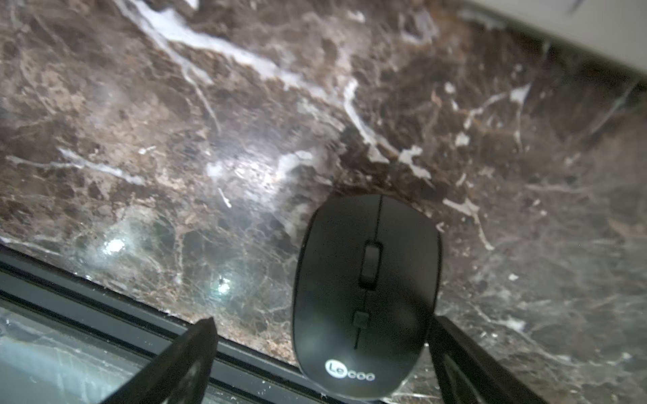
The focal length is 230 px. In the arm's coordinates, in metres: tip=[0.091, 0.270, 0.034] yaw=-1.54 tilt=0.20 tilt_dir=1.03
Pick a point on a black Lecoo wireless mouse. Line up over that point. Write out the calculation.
Black Lecoo wireless mouse: pixel (364, 298)
Where the gripper would land: (323, 329)
Offset right in the image ≈ 0.016 m
Offset up in the image ≈ 0.018 m
Image right, in the arm's axes = (cos(yaw), sin(yaw)) = (cos(-1.54), sin(-1.54)) = (0.031, -1.000)
Image up, in the arm's axes = (-sin(yaw), cos(yaw)) = (1.000, 0.031)
Move = offset right × image right + offset up × image up = 0.016 × (0.031, -1.000) + 0.018 × (1.000, 0.031) = (0.018, -0.015) m
Goal = tip + move = (0.091, 0.270) + (0.018, -0.015) = (0.109, 0.255) m
Length of the move = √(0.018² + (-0.015)²) = 0.023 m
Lined up already (within 0.02 m)? 0.023 ≥ 0.02, so no
